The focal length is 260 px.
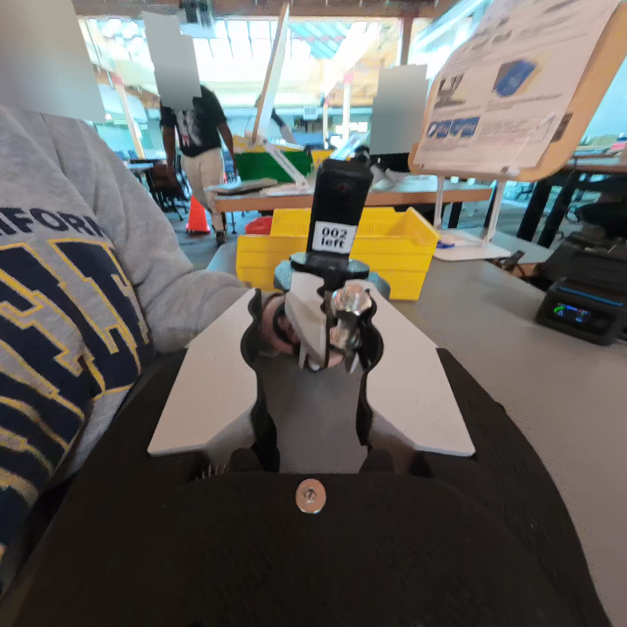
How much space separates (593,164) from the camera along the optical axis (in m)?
1.42

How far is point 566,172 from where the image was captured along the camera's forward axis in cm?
160.9

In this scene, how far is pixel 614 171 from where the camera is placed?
132.5 centimetres

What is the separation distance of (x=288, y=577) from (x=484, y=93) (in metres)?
0.75

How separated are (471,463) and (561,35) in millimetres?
693

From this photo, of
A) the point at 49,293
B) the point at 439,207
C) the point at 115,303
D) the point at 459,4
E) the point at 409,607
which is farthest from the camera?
the point at 459,4

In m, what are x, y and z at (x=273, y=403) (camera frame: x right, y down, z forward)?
(-0.038, 0.087, 0.254)

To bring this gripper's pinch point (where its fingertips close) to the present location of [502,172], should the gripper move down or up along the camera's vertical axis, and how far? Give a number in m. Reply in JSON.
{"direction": "up", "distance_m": 0.243}

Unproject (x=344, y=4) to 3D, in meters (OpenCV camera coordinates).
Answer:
(0.537, -5.331, 4.532)

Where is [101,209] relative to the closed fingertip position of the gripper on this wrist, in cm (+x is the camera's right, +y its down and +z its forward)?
(-22.2, -9.6, 12.3)

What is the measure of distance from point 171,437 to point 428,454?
2.43 inches

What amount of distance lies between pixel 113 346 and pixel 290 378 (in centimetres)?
16.8

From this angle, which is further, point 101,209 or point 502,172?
point 502,172

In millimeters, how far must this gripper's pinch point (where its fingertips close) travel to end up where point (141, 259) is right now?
261

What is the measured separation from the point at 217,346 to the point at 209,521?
0.181ft

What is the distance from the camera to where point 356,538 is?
4.5cm

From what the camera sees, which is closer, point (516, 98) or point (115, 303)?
point (115, 303)

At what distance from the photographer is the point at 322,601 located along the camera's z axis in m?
0.04

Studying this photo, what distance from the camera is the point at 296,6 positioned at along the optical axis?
14.524 feet

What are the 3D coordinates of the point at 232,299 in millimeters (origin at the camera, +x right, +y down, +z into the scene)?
(-93, -16, 304)

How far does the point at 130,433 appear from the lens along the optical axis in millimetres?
66

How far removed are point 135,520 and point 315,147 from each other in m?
5.30

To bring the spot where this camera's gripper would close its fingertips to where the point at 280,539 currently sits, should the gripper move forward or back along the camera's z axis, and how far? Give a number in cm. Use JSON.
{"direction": "back", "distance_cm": 10.9}

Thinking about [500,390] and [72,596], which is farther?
[500,390]

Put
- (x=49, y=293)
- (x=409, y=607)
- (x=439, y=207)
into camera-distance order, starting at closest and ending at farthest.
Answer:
(x=409, y=607)
(x=49, y=293)
(x=439, y=207)

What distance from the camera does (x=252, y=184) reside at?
0.75 meters

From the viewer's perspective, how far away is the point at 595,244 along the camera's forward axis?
1.502 ft
